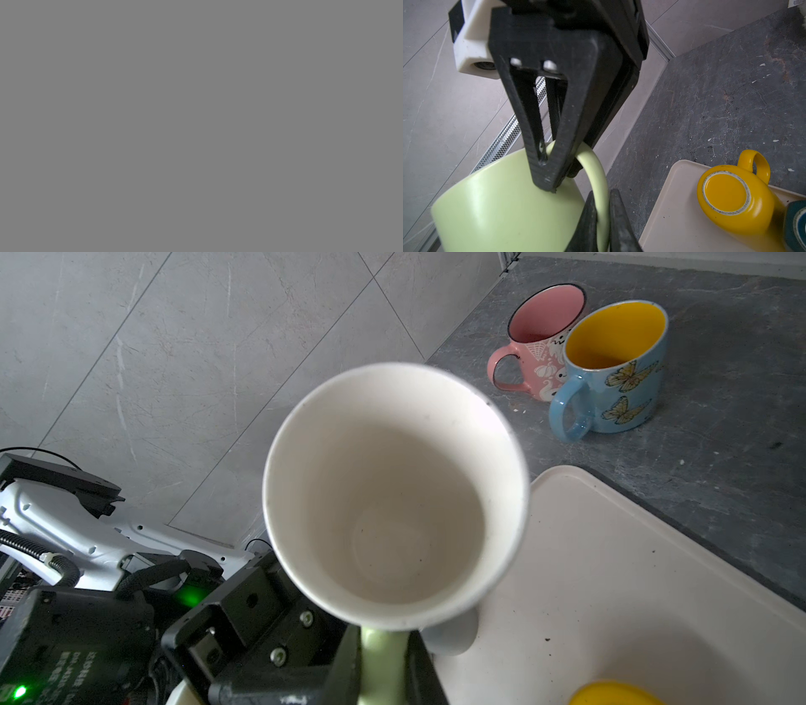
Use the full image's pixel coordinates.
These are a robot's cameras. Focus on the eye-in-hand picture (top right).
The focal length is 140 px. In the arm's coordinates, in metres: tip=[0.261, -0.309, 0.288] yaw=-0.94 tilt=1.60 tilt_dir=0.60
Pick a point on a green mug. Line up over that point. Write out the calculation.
Green mug: at (500, 207)
Going straight down, the gripper lands at: (603, 200)
Gap right in the image ≈ -0.020 m
Gap up in the image ≈ -0.017 m
Image right, in the arm's axes = (cos(yaw), sin(yaw)) = (cos(-0.94), sin(-0.94)) = (0.590, -0.808)
Image up, in the arm's axes = (-sin(yaw), cos(yaw)) = (0.808, 0.590)
Move = gap right × image right + gap up × image up = -0.020 × (0.590, -0.808) + (-0.017) × (0.808, 0.590) = (-0.026, 0.006) m
Target = tip + move = (0.261, -0.309) + (-0.026, 0.006) = (0.235, -0.303) m
Length of the move = √((-0.026)² + 0.006²) = 0.027 m
Lined up before the move (within 0.02 m)? 0.027 ≥ 0.02, so no
